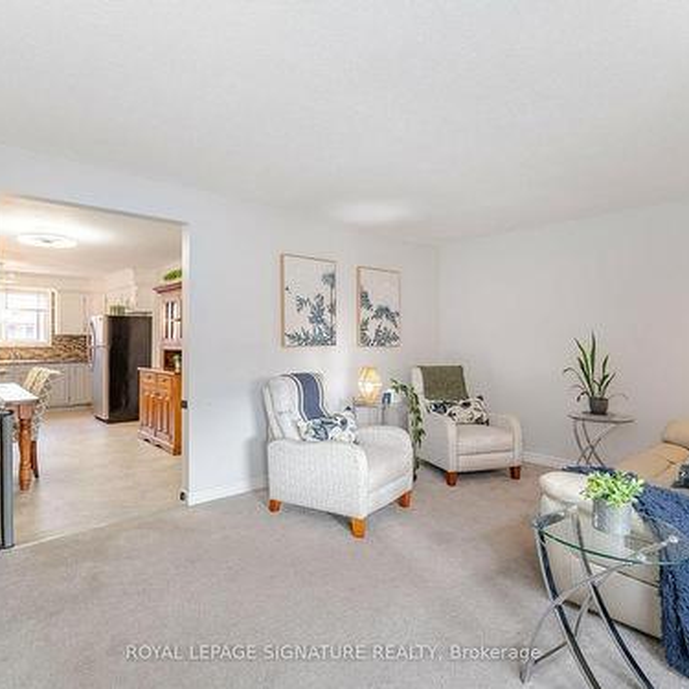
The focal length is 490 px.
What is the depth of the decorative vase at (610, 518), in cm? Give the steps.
Opposite edges: (592, 517), (632, 517)
True span ~ 14.4 cm
Apparent span = 632 - 592 = 40 px
Depth = focal length * true span / apparent span = 490 * 14.4 / 40 = 176.4 cm
